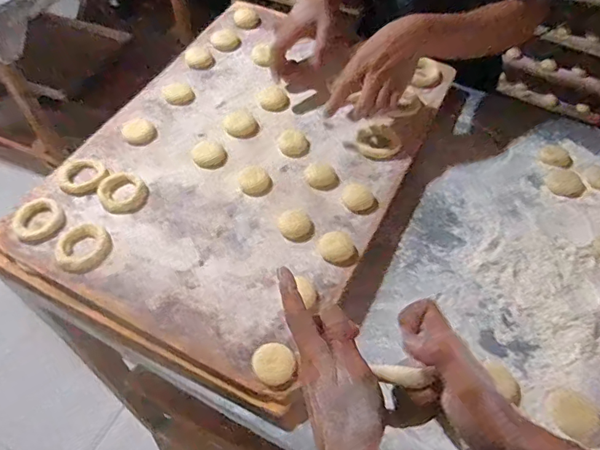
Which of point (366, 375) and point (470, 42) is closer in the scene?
point (366, 375)

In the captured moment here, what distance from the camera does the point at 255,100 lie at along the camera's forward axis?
70.2 cm

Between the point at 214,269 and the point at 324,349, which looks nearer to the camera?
the point at 324,349

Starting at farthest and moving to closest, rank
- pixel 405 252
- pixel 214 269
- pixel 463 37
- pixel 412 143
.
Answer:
pixel 463 37, pixel 412 143, pixel 405 252, pixel 214 269

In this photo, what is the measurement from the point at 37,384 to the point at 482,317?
142.8 cm

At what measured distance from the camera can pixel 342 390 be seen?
0.336 metres

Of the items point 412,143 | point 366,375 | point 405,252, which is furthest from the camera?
point 412,143

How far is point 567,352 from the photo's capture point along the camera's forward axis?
0.519 meters

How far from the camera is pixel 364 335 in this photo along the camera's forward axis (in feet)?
1.781

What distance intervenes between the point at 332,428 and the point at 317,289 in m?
0.214

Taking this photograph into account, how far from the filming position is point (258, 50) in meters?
0.769

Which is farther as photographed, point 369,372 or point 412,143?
point 412,143

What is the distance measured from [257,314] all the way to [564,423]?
1.096ft

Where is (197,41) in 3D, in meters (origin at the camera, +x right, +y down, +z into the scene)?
(-0.175, -0.315, 0.804)

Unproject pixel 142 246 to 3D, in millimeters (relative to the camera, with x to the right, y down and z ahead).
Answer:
(-190, 26, 568)

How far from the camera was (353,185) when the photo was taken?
62.5 cm

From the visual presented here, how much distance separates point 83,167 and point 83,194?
0.139 feet

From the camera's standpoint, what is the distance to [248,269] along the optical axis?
552 mm

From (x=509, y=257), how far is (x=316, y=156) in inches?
11.19

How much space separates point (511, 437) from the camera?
30.5cm

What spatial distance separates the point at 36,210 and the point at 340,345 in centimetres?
44.8

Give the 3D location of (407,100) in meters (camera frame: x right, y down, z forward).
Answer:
(0.162, -0.187, 0.705)

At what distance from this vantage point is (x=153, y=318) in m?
0.514
